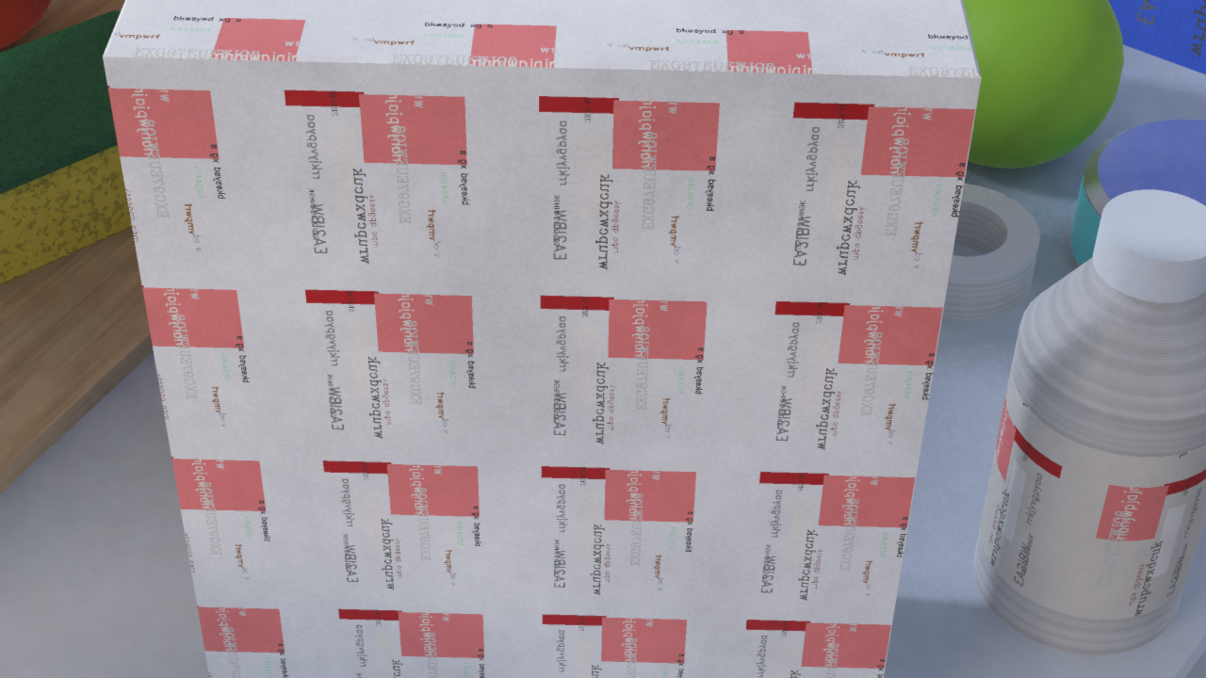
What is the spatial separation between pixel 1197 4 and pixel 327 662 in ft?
2.645

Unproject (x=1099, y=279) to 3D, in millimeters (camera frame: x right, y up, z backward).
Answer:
(126, 15, -498)

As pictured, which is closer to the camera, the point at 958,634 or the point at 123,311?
the point at 958,634

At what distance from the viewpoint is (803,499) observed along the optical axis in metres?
0.460

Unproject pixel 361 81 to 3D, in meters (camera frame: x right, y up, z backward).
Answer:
(-0.048, 0.051, -0.389)

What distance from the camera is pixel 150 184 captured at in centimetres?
40.6

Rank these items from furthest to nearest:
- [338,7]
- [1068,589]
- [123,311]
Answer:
1. [123,311]
2. [1068,589]
3. [338,7]

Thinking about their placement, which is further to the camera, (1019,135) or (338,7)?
(1019,135)

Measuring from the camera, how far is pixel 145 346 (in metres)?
0.639

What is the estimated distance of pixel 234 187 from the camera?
406mm

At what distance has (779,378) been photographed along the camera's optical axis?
436 mm

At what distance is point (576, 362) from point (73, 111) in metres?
0.299

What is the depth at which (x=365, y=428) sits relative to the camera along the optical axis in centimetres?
44.9

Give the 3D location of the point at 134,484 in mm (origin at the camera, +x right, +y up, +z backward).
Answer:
(-142, -44, -597)

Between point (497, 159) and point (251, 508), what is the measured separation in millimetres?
118

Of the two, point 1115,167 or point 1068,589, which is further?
point 1115,167

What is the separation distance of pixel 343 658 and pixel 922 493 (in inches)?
7.64

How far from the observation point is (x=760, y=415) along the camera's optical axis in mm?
443

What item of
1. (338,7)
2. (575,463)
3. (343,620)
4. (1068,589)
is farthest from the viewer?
(1068,589)

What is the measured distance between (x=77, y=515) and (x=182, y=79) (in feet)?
0.770

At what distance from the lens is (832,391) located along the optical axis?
0.438 meters

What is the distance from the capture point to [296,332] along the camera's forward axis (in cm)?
43.1

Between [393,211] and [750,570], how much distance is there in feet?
0.435
